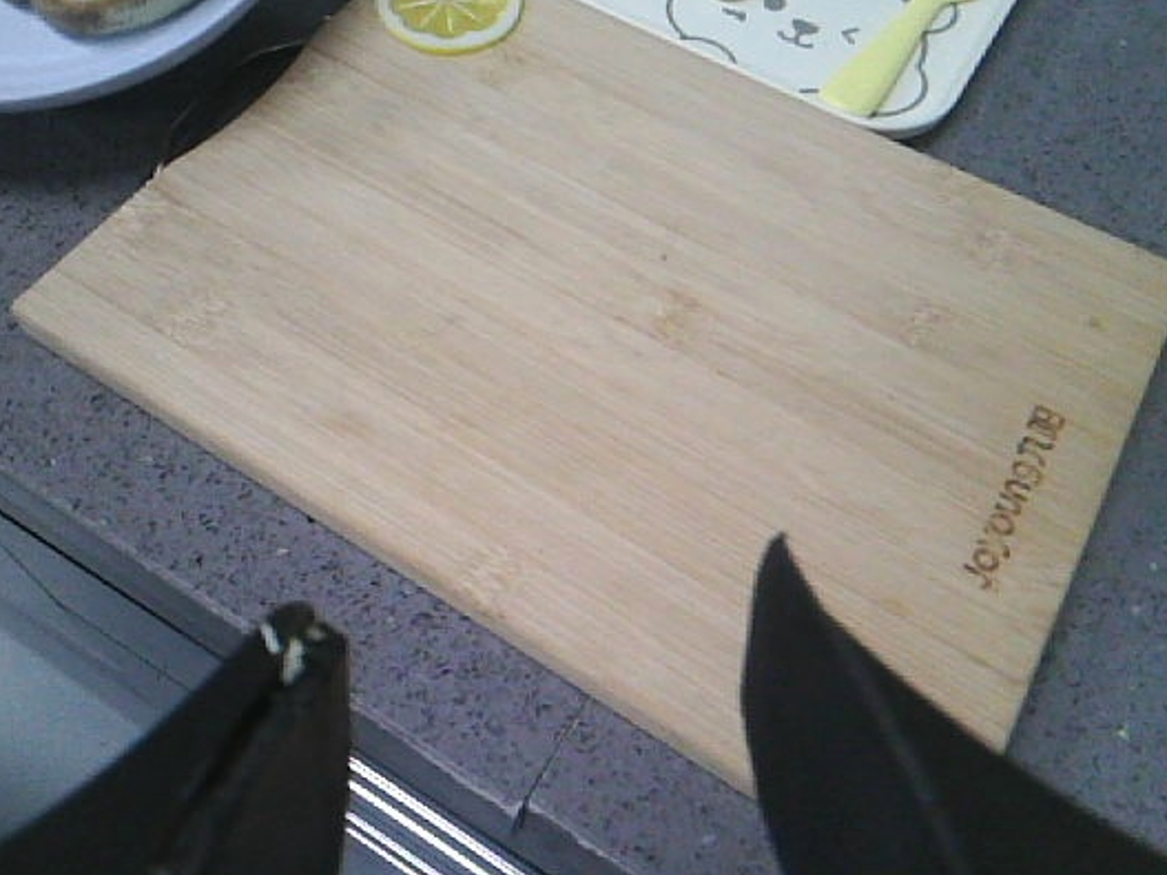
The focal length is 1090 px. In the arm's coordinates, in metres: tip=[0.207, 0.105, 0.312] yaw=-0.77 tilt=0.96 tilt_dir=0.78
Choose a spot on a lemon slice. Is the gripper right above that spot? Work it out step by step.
Lemon slice: pixel (452, 3)
Where the gripper would land: below the picture
Offset right in the picture: about -0.025 m
Offset up in the picture: about 0.336 m
Picture right, in the arm's axes = (cos(yaw), sin(yaw)) = (cos(-0.77), sin(-0.77)) = (0.718, -0.696)
Picture up, in the arm's axes = (-sin(yaw), cos(yaw)) = (0.696, 0.718)
Move = offset right * picture right + offset up * picture up = -0.025 * (0.718, -0.696) + 0.336 * (0.696, 0.718) = (0.216, 0.259) m
New position = tip + move = (0.207, 0.105) + (0.216, 0.259) = (0.423, 0.364) m
Distance to move = sqrt(0.216^2 + 0.259^2) = 0.337 m
Lined up (within 0.02 m)? 0.337 >= 0.02, so no
